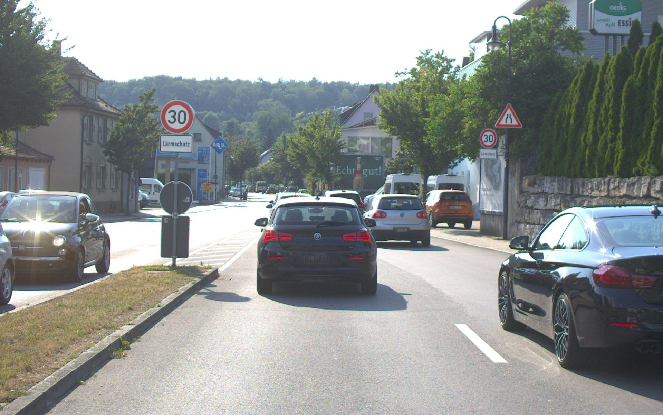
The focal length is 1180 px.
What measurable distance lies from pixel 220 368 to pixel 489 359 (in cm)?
250

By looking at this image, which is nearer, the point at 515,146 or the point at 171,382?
the point at 171,382

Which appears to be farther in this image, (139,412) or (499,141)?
(499,141)

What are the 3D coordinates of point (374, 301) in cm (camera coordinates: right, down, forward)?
(64, 137, 1670)

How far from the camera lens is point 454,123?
41.7m

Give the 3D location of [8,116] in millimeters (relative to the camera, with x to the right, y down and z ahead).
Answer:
(-12111, -3275, 44726)

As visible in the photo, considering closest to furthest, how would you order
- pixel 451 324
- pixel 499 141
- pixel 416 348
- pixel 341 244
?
1. pixel 416 348
2. pixel 451 324
3. pixel 341 244
4. pixel 499 141

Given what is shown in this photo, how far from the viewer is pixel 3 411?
756 cm

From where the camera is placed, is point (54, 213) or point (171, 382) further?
point (54, 213)

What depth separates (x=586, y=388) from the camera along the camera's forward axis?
9228mm

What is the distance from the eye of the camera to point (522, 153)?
122 feet

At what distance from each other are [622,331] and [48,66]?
3846 centimetres

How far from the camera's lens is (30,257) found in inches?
744

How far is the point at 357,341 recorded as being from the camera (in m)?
12.1

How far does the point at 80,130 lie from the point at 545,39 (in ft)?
127

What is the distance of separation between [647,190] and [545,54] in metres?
13.2

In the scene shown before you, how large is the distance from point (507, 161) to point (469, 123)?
7.76 ft

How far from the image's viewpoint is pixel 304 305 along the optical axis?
16.0 m

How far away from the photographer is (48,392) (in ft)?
26.9

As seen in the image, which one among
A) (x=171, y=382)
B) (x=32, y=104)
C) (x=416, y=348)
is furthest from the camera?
(x=32, y=104)

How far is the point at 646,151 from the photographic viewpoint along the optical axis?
92.3 feet

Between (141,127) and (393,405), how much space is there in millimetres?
66708

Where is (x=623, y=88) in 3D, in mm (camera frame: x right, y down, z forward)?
(7436, -2871, 29914)
